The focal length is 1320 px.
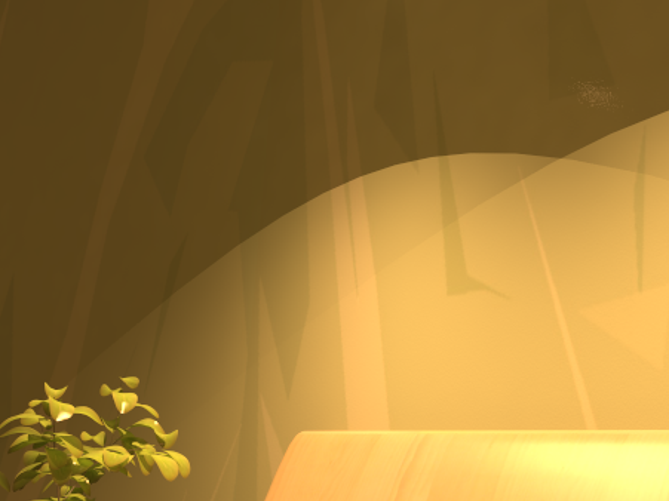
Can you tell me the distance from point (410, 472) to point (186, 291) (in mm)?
826

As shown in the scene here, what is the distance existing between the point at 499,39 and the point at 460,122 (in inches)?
5.9

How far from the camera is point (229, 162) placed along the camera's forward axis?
2673 millimetres

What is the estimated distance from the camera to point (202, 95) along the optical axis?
110 inches

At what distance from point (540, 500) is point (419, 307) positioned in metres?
0.48

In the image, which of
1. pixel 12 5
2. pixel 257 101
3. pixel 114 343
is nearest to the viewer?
pixel 257 101

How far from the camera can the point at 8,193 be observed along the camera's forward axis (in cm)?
334

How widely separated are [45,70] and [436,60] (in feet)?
4.54

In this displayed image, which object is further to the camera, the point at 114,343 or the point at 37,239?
the point at 37,239

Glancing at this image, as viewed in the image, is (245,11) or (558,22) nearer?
(558,22)

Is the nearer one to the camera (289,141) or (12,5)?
(289,141)

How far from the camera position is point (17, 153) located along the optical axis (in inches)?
132

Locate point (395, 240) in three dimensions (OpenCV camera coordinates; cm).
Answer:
(10, -2, 228)

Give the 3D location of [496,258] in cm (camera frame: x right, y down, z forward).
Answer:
(25, 1, 211)

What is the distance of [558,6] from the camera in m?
2.13

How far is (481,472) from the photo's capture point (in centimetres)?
193

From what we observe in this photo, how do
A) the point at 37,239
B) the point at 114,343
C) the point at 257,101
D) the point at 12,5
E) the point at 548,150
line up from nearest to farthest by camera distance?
the point at 548,150, the point at 257,101, the point at 114,343, the point at 37,239, the point at 12,5

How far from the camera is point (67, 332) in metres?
2.99

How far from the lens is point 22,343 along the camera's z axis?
3.13 m

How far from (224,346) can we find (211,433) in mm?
171

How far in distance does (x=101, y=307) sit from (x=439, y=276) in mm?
999

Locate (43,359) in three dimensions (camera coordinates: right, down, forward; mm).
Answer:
(-682, 256, 3041)

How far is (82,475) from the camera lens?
2068mm
